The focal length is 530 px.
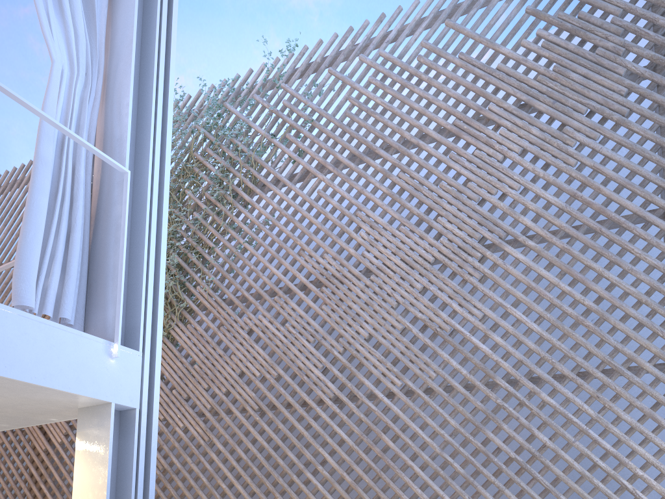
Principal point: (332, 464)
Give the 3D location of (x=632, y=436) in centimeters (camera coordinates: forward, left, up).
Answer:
(343, -193, 18)

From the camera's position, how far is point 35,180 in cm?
139

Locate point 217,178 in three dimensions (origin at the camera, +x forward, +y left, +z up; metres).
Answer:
(3.75, 0.80, 2.01)

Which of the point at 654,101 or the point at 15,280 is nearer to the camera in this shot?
the point at 15,280

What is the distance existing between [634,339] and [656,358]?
0.14m

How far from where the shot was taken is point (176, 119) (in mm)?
3821

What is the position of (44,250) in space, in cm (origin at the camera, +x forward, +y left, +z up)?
(145, 78, 58)

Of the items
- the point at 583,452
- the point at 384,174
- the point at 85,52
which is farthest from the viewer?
the point at 384,174

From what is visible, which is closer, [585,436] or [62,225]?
[62,225]

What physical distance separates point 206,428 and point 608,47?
3056 mm

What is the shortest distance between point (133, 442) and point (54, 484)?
308cm

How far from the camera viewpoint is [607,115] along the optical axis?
2.71m

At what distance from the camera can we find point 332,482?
3111 mm

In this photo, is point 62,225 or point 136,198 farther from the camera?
point 136,198

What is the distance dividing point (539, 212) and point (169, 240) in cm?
253

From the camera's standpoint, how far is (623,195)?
11.9 feet

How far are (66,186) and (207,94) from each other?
126 inches

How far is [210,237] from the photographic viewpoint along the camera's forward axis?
148 inches

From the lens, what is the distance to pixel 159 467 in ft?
12.1

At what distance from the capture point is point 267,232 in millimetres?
3516

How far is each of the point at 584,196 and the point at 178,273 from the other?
8.57 feet

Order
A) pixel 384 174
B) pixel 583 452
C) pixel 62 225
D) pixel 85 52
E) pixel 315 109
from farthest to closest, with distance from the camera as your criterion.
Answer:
pixel 315 109 > pixel 384 174 > pixel 583 452 > pixel 85 52 > pixel 62 225

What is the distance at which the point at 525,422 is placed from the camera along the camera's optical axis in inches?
106
